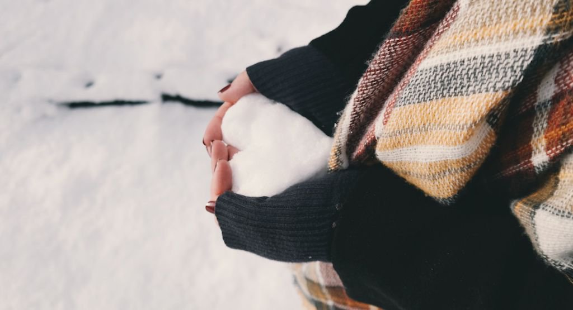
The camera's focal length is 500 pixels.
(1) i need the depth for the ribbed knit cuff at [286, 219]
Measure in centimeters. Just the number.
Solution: 36.9
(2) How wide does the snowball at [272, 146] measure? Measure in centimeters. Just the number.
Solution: 8.3
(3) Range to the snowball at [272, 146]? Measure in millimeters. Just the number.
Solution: 424
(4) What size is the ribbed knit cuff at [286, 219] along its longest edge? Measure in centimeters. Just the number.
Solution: 9.2
